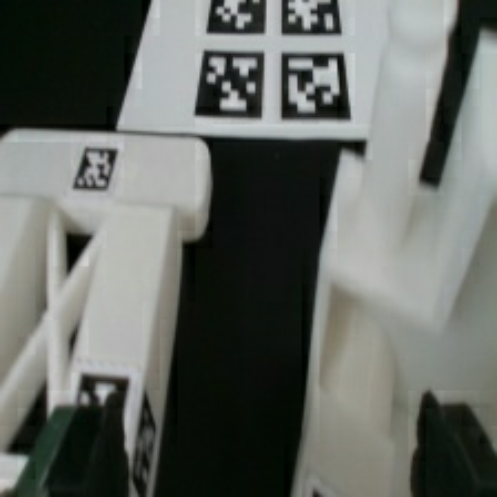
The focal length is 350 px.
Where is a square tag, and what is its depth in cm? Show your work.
Pixel: (229, 85)
Endpoints: (201, 83), (261, 86)
Size in the image = sqrt((261 - 201)^2 + (86 - 83)^2) = 60 px
Real size: about 4.5 cm
Depth = focal length * real size / size in the image = 350 * 4.5 / 60 = 26.2 cm
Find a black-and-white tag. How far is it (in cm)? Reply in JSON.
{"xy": [96, 169], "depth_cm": 19.5}
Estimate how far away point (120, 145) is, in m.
0.20
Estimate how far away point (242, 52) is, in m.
0.28
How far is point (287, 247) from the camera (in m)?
0.20
